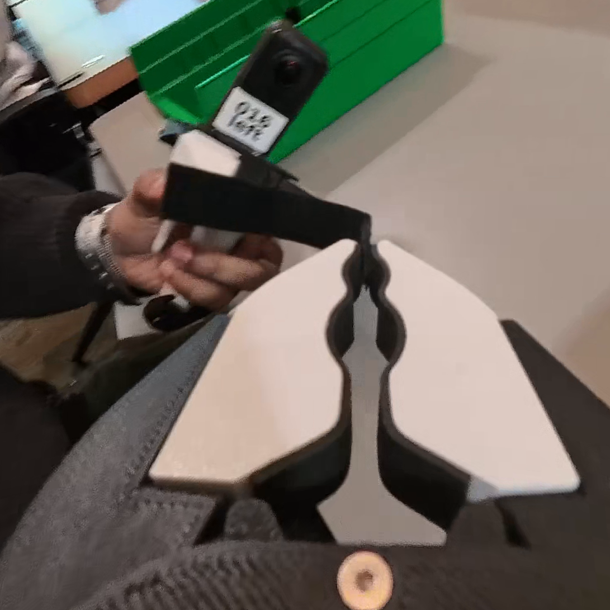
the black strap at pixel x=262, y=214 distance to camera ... 202mm.
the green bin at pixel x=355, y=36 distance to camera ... 398mm.
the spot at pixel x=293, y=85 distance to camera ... 289mm.
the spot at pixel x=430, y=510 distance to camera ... 74mm.
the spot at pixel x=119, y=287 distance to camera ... 336mm.
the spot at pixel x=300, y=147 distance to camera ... 445mm.
